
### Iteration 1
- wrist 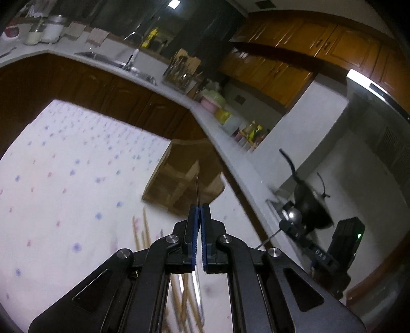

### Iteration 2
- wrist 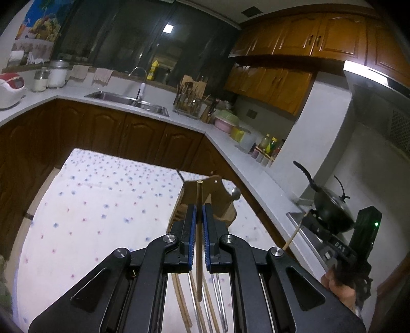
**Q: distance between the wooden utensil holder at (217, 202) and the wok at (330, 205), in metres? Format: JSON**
{"answer_m": 0.547}

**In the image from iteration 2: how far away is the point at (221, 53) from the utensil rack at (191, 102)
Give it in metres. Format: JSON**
{"answer_m": 0.885}

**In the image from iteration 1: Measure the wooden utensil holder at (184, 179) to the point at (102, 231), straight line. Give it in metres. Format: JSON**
{"answer_m": 0.193}

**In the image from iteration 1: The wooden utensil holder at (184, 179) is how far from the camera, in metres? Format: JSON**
{"answer_m": 0.319}

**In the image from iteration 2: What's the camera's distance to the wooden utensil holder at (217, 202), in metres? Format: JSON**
{"answer_m": 0.419}

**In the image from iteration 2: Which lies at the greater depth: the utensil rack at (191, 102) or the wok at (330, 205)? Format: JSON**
{"answer": "utensil rack"}

